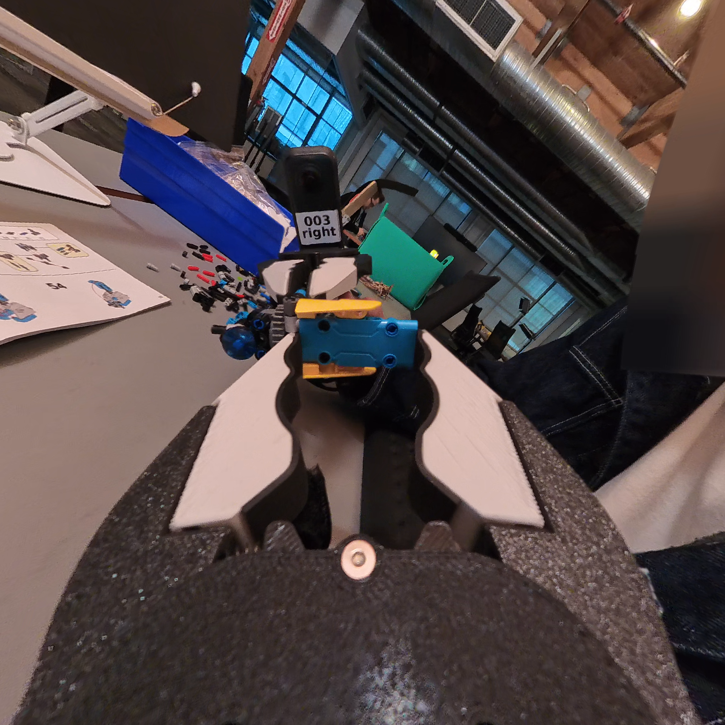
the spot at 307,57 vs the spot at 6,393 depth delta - 4.82 m
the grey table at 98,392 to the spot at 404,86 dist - 6.26 m
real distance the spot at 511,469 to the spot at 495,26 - 3.96 m
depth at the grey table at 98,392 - 0.20 m
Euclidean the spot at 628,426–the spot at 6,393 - 0.44 m
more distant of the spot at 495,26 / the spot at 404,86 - The spot at 404,86
